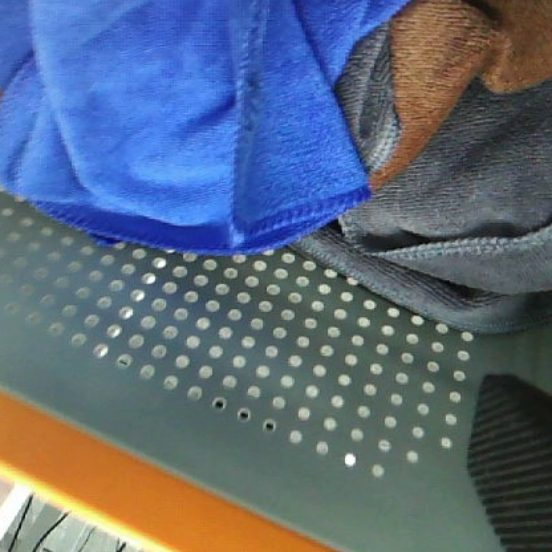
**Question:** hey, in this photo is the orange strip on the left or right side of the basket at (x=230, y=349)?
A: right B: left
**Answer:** B

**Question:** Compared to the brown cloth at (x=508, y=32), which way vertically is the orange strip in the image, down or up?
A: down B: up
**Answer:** A

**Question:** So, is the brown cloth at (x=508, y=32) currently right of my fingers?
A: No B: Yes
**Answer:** B

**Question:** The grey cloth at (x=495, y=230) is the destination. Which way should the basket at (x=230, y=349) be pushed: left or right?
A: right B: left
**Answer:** A

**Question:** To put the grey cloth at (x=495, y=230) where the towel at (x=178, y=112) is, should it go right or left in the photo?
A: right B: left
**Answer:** B

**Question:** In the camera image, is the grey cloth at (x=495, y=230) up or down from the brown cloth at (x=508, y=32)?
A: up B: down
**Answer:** B

